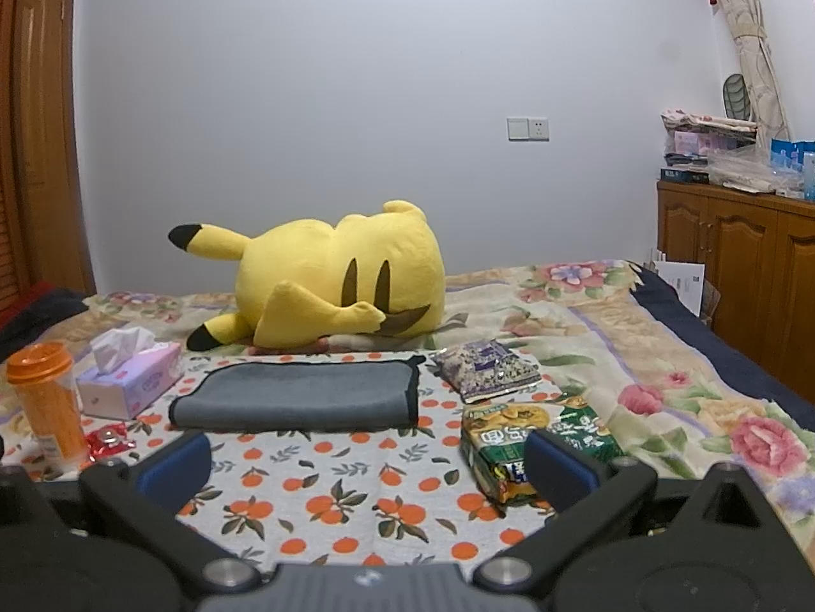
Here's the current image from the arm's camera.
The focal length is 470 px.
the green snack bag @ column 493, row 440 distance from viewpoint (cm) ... 42
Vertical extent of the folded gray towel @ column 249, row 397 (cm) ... 3
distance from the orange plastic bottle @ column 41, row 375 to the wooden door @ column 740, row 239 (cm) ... 180
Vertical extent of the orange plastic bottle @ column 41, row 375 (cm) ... 13
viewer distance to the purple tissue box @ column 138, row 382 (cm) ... 59
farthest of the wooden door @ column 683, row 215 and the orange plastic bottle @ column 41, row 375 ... wooden door
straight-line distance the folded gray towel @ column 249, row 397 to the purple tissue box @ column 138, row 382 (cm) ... 16
